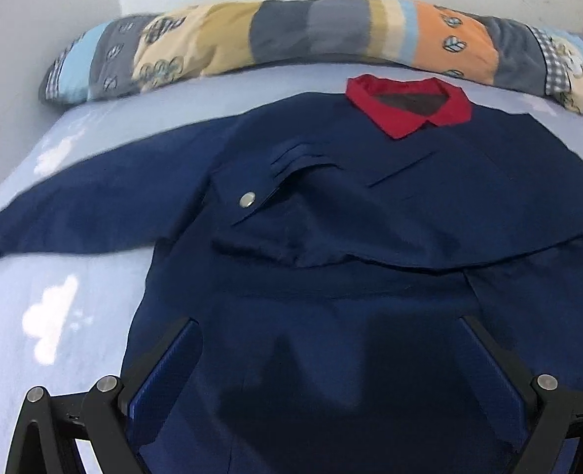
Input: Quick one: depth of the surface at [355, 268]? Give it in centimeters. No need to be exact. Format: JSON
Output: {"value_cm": 20}
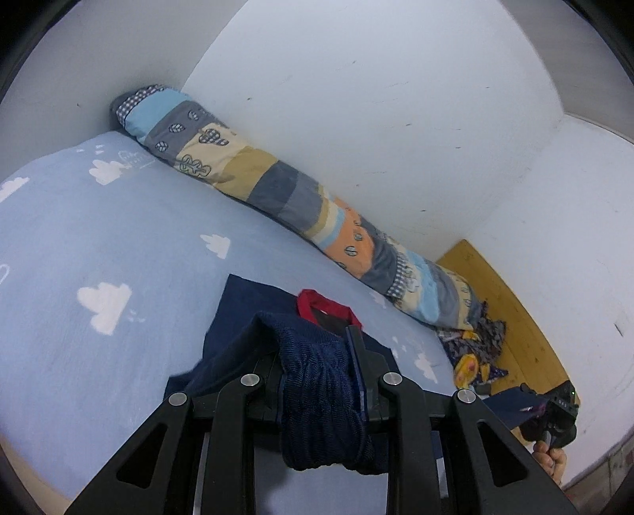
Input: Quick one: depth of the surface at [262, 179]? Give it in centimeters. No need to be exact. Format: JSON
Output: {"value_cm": 69}
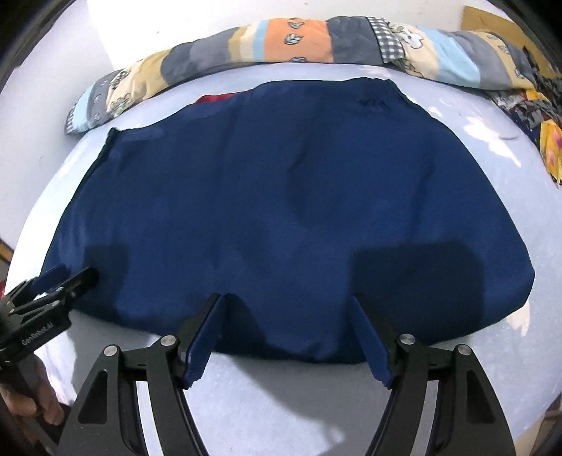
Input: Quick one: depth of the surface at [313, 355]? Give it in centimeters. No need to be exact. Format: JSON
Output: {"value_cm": 10}
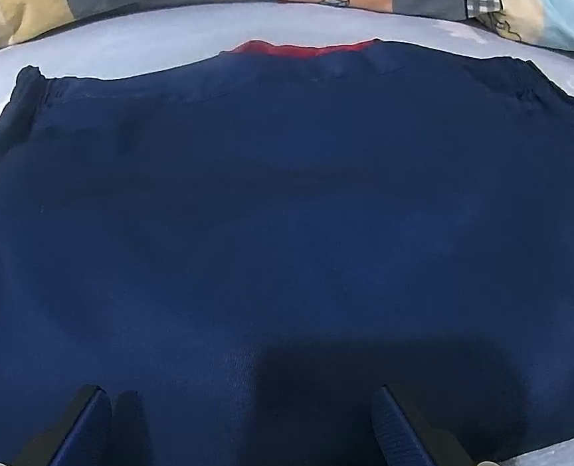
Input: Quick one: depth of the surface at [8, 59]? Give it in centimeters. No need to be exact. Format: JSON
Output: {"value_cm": 43}
